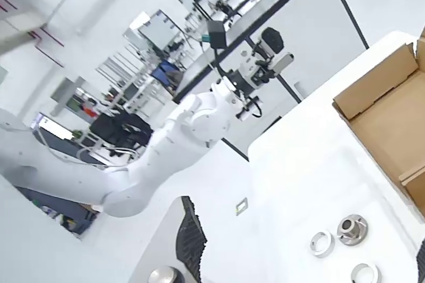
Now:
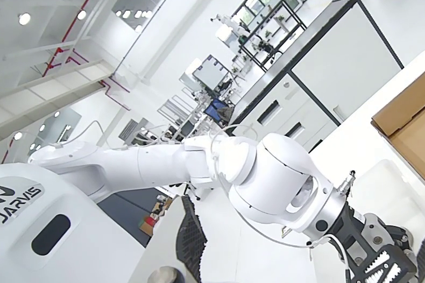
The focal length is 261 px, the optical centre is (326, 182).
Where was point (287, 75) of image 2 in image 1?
[245, 41]
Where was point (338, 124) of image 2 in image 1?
[298, 101]
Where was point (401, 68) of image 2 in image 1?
[366, 48]
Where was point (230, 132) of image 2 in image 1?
[179, 98]
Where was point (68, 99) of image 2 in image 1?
out of view
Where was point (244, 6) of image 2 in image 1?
out of view
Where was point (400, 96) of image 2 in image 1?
[363, 78]
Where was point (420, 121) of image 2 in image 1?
[382, 106]
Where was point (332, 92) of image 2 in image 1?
[294, 66]
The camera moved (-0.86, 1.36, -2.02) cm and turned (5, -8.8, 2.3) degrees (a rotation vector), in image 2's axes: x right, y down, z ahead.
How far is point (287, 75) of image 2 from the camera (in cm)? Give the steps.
Match in image 1: (245, 41)
Lens distortion: small
With the camera's turn undone = (245, 41) rotated by (-5, 8.8, -2.3) degrees = (285, 76)
Parallax in x = 285 − 287 = -2 px, too small to triangulate
Depth ≈ 100.5 cm
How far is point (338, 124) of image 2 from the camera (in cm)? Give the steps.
Match in image 1: (298, 101)
Lens distortion: small
With the camera's turn undone = (298, 101) rotated by (-5, 8.8, -2.3) degrees = (336, 126)
Parallax in x = 336 − 338 = -2 px, too small to triangulate
Depth ≈ 115.1 cm
